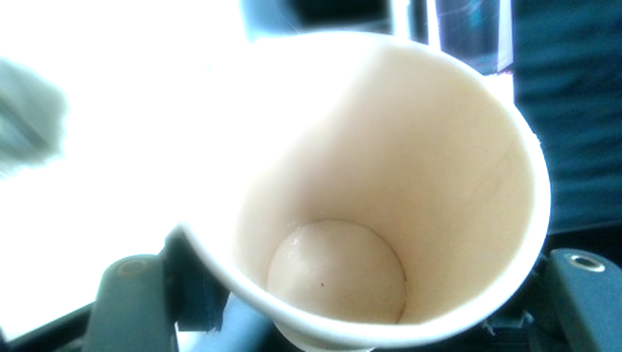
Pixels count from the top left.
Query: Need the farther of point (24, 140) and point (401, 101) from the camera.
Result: Point (24, 140) is farther.
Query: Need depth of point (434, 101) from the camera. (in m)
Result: I'd say 0.086 m.
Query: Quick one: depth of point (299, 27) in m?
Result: The camera is 2.122 m from point (299, 27).
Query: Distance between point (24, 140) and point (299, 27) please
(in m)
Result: ~2.221 m
